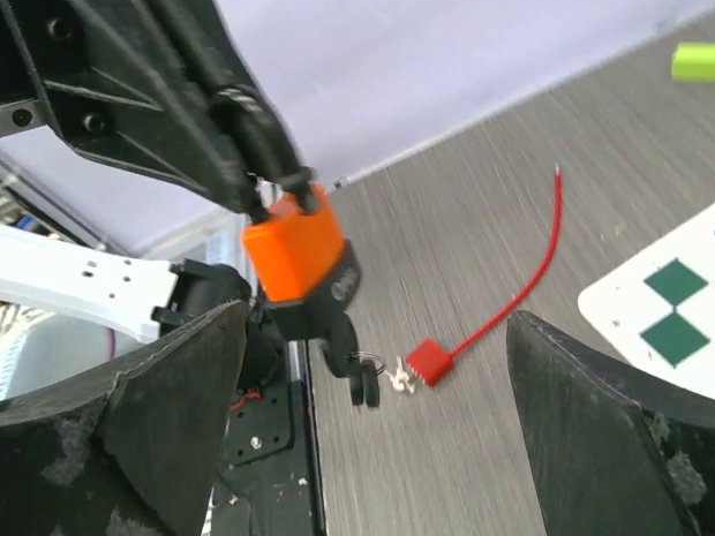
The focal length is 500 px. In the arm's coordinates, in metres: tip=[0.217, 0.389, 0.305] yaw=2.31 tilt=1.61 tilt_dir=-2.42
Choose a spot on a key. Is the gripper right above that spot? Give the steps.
Key: at (337, 319)
Spot straight below the gripper: below the image
Error right in the image ≈ -0.019 m
Error up in the image ≈ 0.013 m
Image right, in the arm's axes = (cos(yaw), sin(yaw)) = (cos(2.31), sin(2.31)) = (-0.674, 0.739)
Image up, in the arm's axes = (-sin(yaw), cos(yaw)) = (-0.739, -0.674)
Move = error right · image right + error up · image up = -0.019 · (-0.674, 0.739) + 0.013 · (-0.739, -0.674) = (0.003, -0.023) m
Target = tip + move = (0.217, 0.389) + (0.003, -0.023) = (0.220, 0.366) m
Length of the move = √(0.003² + (-0.023)²) = 0.023 m
Lined up (within 0.02 m)? 0.023 ≥ 0.02, so no
